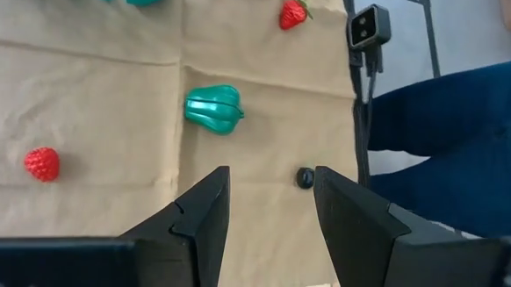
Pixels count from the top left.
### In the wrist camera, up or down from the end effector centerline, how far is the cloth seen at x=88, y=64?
2.5 cm up

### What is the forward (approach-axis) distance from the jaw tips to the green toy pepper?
16.6 cm

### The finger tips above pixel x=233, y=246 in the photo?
yes

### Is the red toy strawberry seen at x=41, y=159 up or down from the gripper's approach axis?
down

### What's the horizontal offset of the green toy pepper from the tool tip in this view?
4.7 cm left

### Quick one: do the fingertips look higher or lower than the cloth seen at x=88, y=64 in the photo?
lower

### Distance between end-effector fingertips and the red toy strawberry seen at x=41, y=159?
20.5 cm

